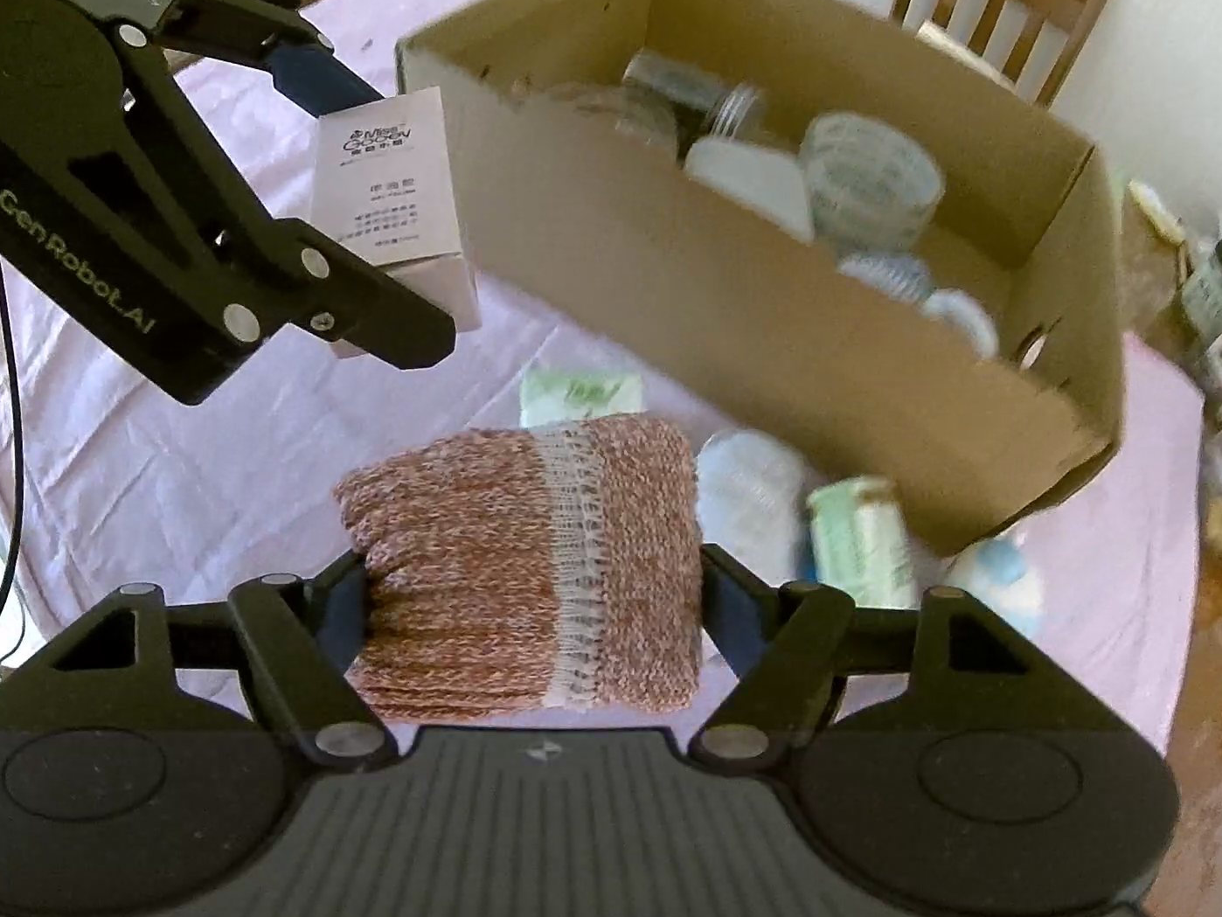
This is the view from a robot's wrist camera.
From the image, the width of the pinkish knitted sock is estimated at 62 millimeters.
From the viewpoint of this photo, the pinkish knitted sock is 114 millimeters away.
